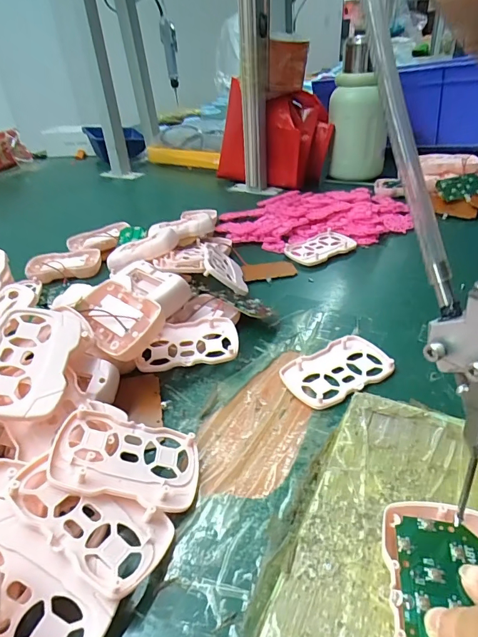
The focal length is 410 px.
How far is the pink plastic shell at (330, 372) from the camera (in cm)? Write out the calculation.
Edge pixels: (291, 393), (380, 349)
Actual span across the line of sight ≈ 8.2 cm
Span in the image = √((380 - 291)² + (393 - 349)²) = 99 px
Distance from the camera = focal length · actual span / span in the image = 410 · 8.2 / 99 = 34.0 cm
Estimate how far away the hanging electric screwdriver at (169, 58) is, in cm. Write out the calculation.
Edge pixels: (165, 16), (177, 103)
Actual span across the line of sight ≈ 25.3 cm
Span in the image = √((177 - 165)² + (103 - 16)²) = 88 px
Distance from the camera = focal length · actual span / span in the image = 410 · 25.3 / 88 = 117.9 cm
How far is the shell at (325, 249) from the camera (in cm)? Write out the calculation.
Edge pixels: (290, 259), (352, 239)
Actual span across the line of sight ≈ 8.4 cm
Span in the image = √((352 - 290)² + (259 - 239)²) = 65 px
Distance from the camera = focal length · actual span / span in the image = 410 · 8.4 / 65 = 53.0 cm
